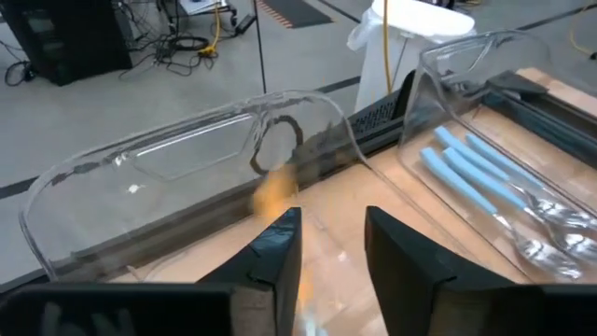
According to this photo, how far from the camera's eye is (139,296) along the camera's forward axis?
3.5 cm

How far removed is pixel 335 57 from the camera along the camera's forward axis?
7.677ft

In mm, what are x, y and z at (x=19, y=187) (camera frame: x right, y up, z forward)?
(-1228, -72, 1303)

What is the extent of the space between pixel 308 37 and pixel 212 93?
1.10 m

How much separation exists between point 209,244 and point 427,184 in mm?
209

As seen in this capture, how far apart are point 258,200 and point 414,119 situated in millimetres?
200

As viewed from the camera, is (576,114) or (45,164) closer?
(576,114)

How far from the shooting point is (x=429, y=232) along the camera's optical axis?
25.6 centimetres

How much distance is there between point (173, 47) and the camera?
2235 millimetres

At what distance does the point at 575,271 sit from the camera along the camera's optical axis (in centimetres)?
24.1

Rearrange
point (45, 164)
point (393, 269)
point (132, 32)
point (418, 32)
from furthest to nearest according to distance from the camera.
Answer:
1. point (132, 32)
2. point (45, 164)
3. point (418, 32)
4. point (393, 269)

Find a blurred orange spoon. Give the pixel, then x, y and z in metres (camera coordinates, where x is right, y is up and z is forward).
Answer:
[273,194], at (-0.023, -0.021, 0.263)

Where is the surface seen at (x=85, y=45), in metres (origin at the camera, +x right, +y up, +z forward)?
(-1.305, 0.759, 1.809)

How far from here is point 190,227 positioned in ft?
0.75

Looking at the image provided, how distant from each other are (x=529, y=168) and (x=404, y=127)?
0.456ft

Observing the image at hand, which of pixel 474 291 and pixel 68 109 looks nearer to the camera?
pixel 474 291

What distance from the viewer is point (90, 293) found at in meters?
0.04

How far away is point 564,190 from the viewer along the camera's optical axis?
0.30m
